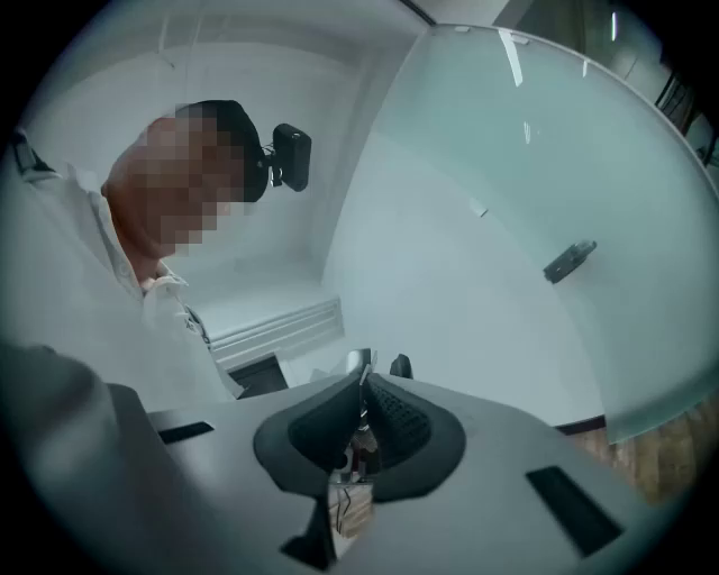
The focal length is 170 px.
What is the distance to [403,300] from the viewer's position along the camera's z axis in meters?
1.267

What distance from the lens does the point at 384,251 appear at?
130.5 centimetres

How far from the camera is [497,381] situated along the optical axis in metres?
0.761

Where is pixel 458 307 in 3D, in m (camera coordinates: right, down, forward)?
(0.566, 0.113, 0.904)

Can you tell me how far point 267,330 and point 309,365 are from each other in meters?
0.669

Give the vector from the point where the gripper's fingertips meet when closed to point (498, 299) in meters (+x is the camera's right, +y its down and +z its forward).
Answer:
(0.686, 0.004, 0.603)

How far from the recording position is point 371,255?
1.454 m

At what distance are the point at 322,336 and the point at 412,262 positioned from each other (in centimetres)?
167.6

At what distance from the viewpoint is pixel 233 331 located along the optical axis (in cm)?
155.4

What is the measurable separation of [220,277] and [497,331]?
295.7cm

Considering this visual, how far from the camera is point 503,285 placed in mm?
674

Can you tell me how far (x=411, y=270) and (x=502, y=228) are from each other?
61.4 cm

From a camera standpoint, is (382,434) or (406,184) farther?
(406,184)

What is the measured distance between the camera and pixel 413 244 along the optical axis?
106.6cm

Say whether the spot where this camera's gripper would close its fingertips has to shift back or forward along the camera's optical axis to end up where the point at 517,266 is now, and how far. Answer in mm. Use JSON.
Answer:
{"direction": "forward", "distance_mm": 497}

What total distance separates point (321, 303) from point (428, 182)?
1.785 m

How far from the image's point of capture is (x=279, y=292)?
2209mm

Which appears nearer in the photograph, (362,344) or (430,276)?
(430,276)

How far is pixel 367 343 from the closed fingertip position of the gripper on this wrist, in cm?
185.1

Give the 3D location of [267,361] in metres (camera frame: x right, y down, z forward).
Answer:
(-1.188, 0.932, 1.900)

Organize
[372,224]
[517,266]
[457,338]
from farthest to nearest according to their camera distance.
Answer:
[372,224]
[457,338]
[517,266]

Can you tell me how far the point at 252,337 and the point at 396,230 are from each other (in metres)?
1.850

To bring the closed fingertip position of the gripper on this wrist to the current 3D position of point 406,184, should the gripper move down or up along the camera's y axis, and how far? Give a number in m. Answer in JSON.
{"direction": "up", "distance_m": 0.717}

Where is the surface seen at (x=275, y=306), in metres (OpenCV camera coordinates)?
(-1.119, 0.239, 2.072)

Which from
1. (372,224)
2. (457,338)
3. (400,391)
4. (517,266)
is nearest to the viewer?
(400,391)

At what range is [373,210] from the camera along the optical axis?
1.284 meters

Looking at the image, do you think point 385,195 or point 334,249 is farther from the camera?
point 334,249
